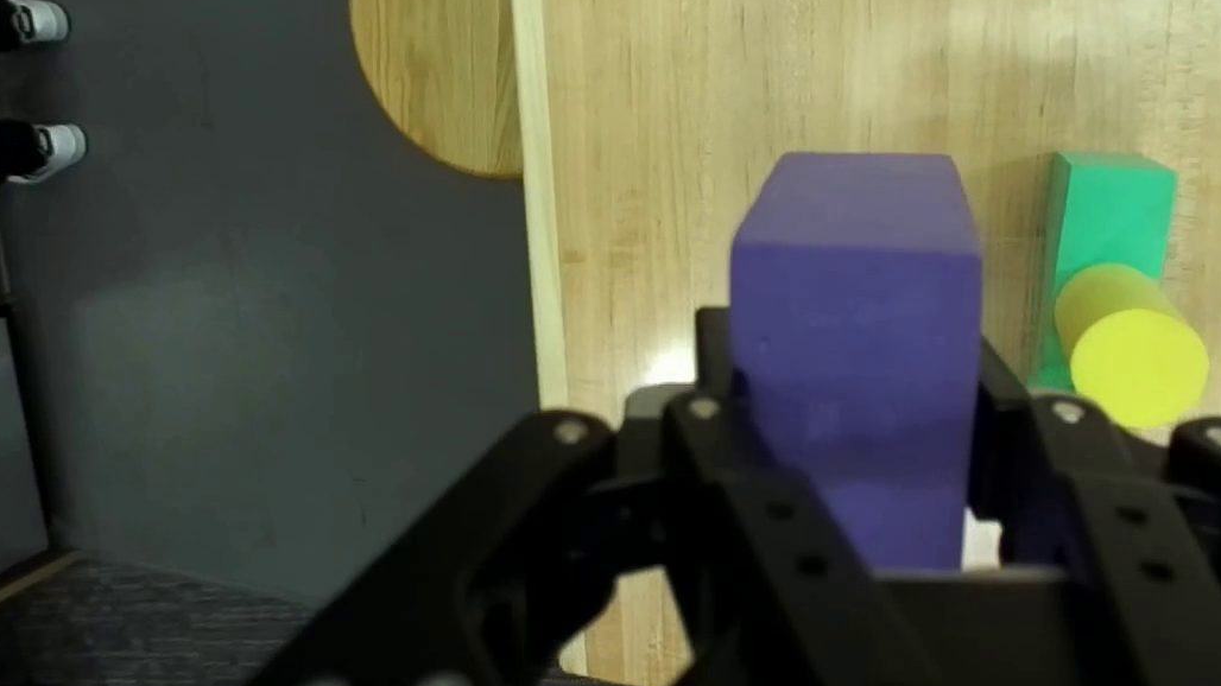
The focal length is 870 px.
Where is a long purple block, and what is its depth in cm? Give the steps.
Position in the image: (858, 253)
Edge pixels: (734, 360), (978, 360)
Apparent size = 978 − 734 = 244 px
Real size ≈ 3.8 cm
Distance from the camera = focal length × real size ÷ apparent size = 870 × 3.8 ÷ 244 = 13.5 cm
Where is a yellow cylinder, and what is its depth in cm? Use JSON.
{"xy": [1137, 356], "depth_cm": 26.9}
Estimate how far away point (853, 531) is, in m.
0.143
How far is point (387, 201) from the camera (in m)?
1.792
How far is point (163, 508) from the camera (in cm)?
221.5
